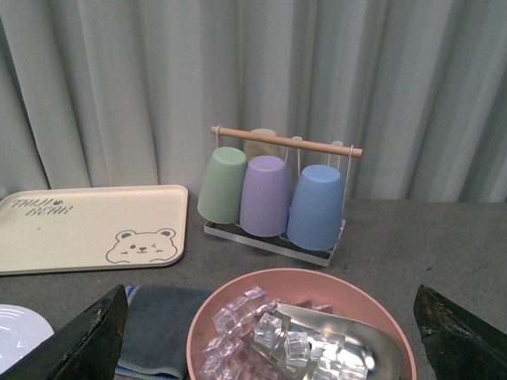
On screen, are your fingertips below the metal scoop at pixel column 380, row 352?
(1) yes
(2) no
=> 2
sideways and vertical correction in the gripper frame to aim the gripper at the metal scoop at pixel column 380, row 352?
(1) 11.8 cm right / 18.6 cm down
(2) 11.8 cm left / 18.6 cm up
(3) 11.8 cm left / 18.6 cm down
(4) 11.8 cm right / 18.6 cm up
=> 1
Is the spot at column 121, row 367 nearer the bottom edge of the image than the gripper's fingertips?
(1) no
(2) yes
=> 2
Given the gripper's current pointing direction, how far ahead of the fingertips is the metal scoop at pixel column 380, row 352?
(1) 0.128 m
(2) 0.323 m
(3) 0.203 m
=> 1
